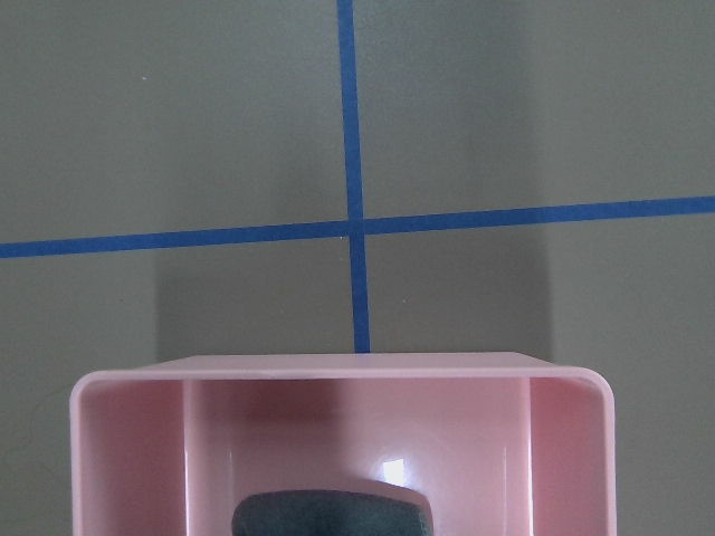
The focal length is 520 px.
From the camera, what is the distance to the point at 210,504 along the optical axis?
0.34 metres

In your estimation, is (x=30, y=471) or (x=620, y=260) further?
(x=30, y=471)

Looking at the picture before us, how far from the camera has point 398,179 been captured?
1.100 ft

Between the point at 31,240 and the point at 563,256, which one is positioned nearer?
the point at 563,256

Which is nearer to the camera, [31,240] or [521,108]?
[521,108]

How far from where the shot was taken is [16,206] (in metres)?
0.36

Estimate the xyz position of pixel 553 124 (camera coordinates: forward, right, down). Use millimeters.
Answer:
(327, 123, -90)

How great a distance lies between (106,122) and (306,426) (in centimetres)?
24.5

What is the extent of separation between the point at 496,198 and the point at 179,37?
0.775ft

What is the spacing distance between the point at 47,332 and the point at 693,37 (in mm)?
464

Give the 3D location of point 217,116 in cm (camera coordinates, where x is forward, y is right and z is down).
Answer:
(34.4, -9.4, -10.0)

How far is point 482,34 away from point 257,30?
147 millimetres

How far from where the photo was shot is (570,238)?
327 mm

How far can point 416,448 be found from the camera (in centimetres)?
33.2

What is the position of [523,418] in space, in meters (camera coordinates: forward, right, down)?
(0.326, 0.104, 0.096)

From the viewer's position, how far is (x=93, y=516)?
0.25 metres

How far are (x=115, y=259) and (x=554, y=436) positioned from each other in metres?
0.30

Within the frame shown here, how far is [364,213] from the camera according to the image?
0.34m

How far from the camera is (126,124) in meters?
0.35

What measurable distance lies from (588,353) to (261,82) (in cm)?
27.4

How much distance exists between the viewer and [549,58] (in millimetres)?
327
